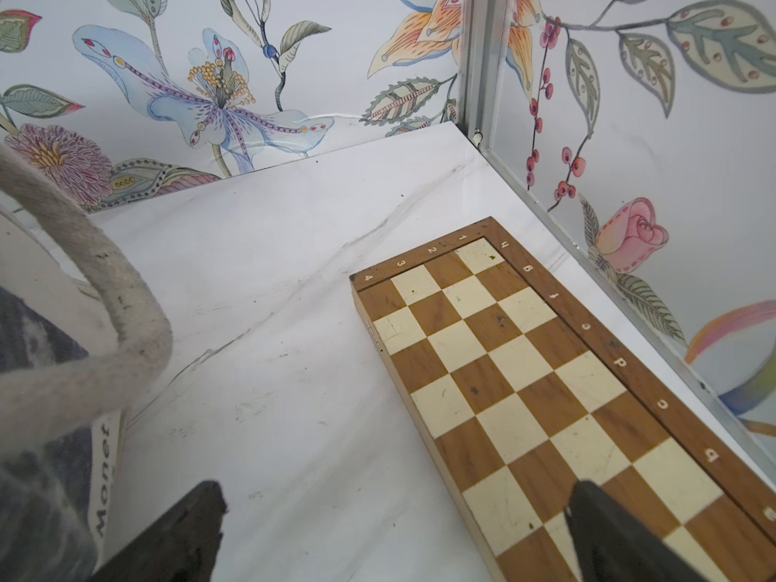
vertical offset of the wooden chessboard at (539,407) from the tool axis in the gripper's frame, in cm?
4 down

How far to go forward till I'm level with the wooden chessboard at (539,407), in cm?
8

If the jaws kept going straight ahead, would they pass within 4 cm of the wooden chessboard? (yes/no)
no

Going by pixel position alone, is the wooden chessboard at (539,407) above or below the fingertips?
above

